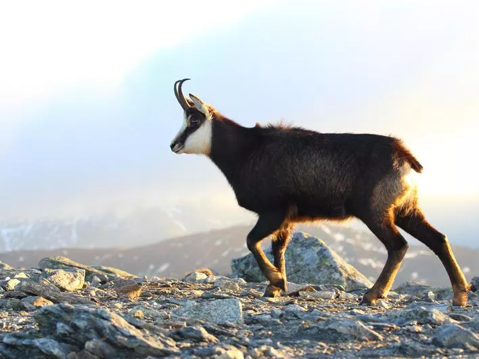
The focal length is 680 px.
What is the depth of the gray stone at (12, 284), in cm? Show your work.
Opposite edges: (1, 285), (19, 283)
Physical size ≈ 36.4 cm
Size in pixels = √((19 - 1)² + (285 - 283)²) = 18 px
Depth = focal length × physical size / size in pixels = 680 × 36.4 / 18 = 1375.1 cm
